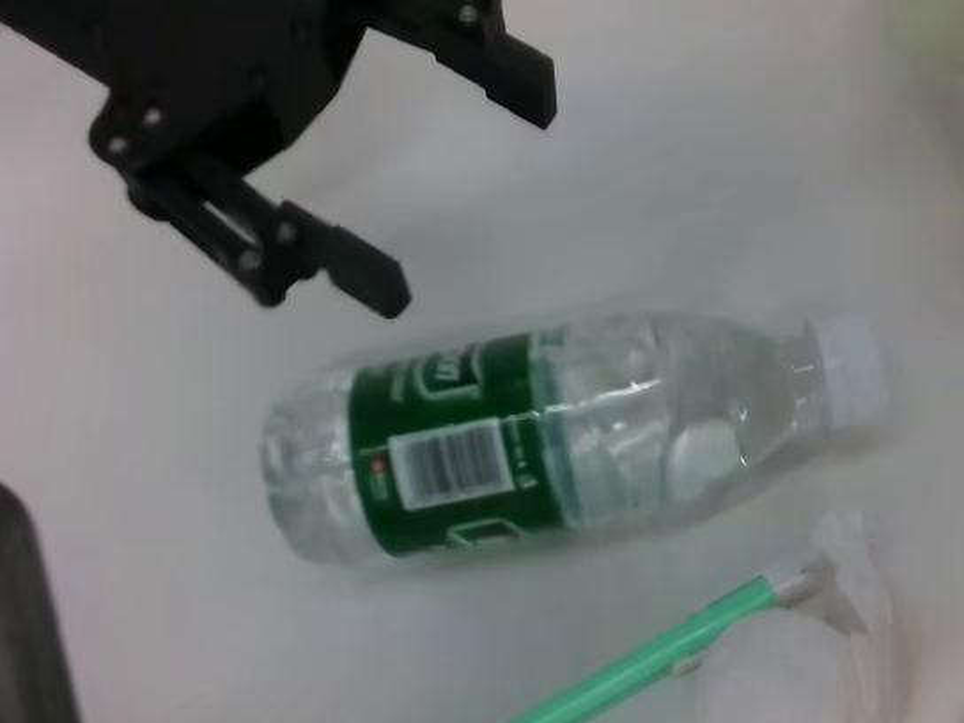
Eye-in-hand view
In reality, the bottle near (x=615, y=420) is 0.058 m wide.
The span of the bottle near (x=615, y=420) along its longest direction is 0.172 m.
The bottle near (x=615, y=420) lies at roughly 0.292 m from the camera.
